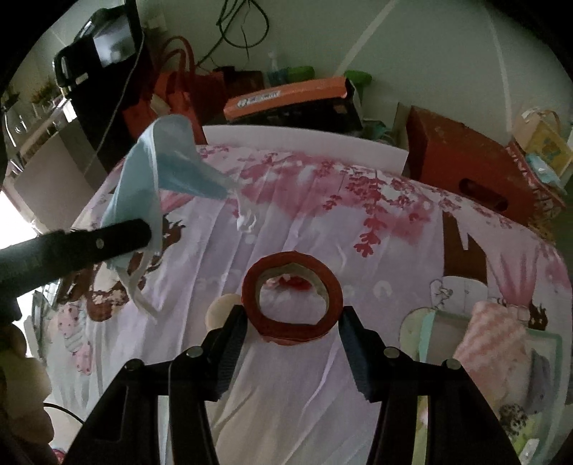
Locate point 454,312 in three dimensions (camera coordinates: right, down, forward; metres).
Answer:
(0.188, 0.069, 0.195)

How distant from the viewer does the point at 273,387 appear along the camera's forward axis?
0.173 metres

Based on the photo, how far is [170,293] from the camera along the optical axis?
22.5 centimetres

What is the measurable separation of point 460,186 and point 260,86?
592mm

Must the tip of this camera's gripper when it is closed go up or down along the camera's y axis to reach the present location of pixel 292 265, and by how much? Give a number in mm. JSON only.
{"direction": "up", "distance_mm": 29}

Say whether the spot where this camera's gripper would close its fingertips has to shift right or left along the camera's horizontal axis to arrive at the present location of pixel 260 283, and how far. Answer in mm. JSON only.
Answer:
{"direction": "left", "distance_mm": 18}

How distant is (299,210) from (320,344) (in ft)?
0.546

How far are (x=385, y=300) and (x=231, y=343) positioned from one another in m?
0.176

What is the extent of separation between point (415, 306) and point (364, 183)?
0.191m

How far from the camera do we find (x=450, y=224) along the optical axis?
0.258 metres

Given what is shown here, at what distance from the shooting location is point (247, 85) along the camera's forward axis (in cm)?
46.4

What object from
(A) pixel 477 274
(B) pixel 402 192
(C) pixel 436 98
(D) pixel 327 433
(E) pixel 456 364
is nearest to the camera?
(E) pixel 456 364

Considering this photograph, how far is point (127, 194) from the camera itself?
105mm

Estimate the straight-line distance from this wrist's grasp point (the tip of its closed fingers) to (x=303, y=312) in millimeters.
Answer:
86

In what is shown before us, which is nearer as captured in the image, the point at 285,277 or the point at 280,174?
the point at 285,277

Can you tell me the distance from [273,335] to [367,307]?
13.7 cm

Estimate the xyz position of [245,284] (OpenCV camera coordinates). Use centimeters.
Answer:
(-2.5, 1.8, 12.0)

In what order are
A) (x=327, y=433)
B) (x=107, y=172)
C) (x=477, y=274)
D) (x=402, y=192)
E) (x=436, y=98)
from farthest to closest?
(x=107, y=172) > (x=436, y=98) > (x=402, y=192) > (x=477, y=274) > (x=327, y=433)

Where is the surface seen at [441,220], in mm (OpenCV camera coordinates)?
(219, -47, 263)

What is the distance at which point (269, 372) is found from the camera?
18.0 cm

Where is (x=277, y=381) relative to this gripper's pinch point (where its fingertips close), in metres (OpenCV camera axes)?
(-0.013, 0.081, 0.047)

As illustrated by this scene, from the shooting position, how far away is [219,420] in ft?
0.505

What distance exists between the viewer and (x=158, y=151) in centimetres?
10.4

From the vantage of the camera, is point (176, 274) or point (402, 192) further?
point (402, 192)

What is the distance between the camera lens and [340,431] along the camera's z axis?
0.145 meters

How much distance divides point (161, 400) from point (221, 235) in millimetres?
209

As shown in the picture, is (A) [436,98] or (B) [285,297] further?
(A) [436,98]
